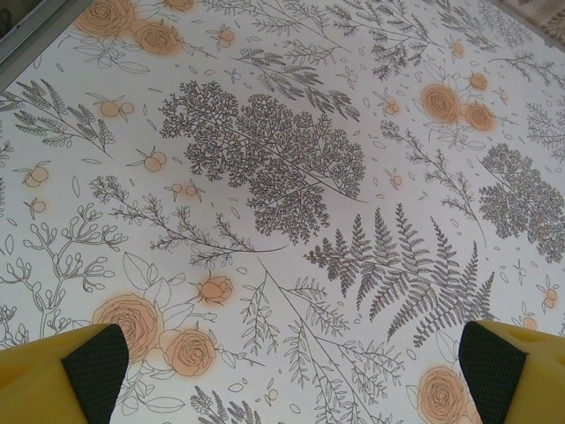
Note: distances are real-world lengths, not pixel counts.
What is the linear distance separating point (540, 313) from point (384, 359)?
0.484 ft

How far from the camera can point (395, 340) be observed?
0.788ft

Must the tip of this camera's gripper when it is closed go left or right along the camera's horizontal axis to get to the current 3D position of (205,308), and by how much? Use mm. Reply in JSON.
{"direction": "left", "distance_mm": 52}

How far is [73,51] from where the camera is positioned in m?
0.234

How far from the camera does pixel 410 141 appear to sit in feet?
0.942

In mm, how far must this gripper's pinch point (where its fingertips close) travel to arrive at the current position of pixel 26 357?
61

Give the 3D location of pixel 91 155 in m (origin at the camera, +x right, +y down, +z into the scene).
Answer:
(-0.125, -0.036, 0.220)

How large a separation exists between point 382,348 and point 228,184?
0.511ft

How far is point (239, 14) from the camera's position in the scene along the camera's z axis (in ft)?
0.905

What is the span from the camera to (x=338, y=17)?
0.301m

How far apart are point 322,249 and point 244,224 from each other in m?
0.058

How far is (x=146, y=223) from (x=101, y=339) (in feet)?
0.471

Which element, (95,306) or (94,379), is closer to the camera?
(94,379)

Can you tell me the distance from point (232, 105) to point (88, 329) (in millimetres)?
200

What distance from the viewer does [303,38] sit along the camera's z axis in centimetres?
28.6

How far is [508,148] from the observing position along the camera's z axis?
31.4cm

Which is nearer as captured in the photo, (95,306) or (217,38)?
(95,306)

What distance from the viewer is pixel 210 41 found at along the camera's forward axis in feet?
0.861

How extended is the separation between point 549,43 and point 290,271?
0.381 meters

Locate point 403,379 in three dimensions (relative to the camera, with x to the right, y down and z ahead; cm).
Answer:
(8.1, 11.5, 23.5)

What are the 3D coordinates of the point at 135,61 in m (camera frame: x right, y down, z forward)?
(-0.107, -0.108, 0.243)

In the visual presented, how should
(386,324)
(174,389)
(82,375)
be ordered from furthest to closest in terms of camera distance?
(386,324)
(174,389)
(82,375)

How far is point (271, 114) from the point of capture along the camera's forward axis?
10.25 inches

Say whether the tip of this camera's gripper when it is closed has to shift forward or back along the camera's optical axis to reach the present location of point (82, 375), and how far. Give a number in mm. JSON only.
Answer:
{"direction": "back", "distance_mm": 18}

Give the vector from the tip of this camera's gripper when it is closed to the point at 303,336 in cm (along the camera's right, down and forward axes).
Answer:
(1.0, 4.7, 13.2)

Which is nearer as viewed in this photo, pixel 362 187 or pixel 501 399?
pixel 501 399

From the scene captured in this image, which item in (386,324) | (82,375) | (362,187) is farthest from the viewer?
(362,187)
